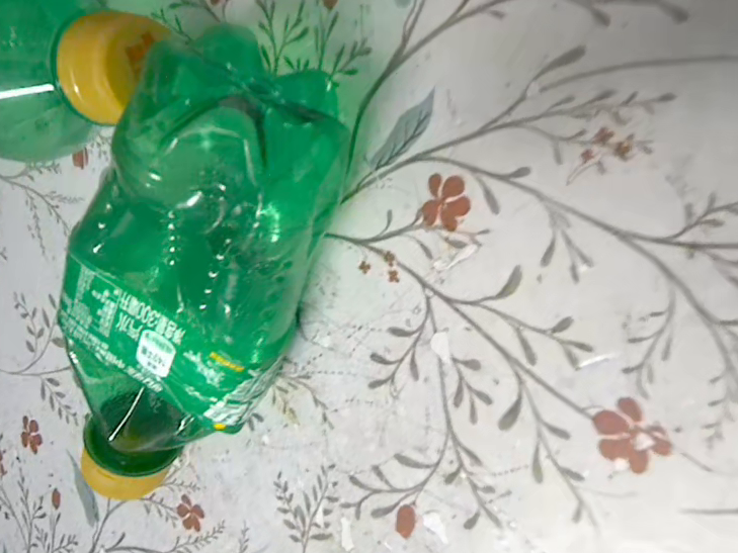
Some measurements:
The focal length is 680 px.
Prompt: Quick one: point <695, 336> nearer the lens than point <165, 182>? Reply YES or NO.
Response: YES

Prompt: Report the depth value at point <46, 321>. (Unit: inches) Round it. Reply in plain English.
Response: 13 inches or so.

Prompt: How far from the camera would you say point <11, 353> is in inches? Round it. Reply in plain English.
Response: Looks like 13 inches.

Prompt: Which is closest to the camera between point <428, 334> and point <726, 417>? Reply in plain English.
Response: Looks like point <726, 417>.

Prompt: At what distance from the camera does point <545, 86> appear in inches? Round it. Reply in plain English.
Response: I'd say 6 inches.

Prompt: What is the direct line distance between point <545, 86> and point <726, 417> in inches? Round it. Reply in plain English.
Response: About 3 inches apart.

